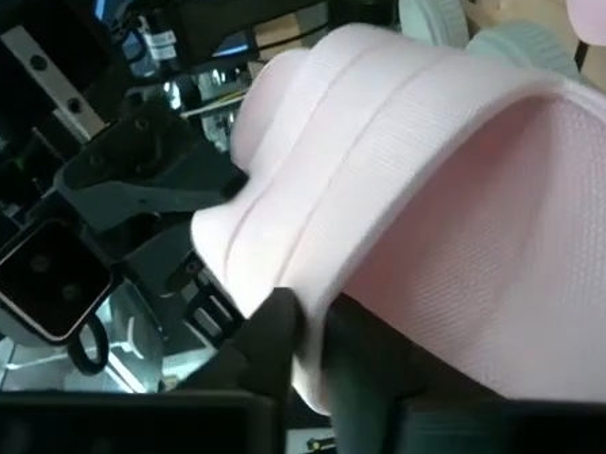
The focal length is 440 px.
Input: Give me the depth of the spot at pixel x=176, y=37.
Output: roughly 18.6 inches
Input: Say the depth of the spot at pixel x=603, y=35.
Output: roughly 14.4 inches
Input: Depth of the spot at pixel x=509, y=239 from the viewer?
Output: roughly 5.2 inches
Input: How far is it from the spot at pixel x=509, y=239 over to the spot at pixel x=140, y=23?
Output: roughly 17.8 inches
Input: Please compare the spot at pixel x=140, y=23 and the spot at pixel x=382, y=401 and say which is nearer to the camera.
Output: the spot at pixel x=382, y=401
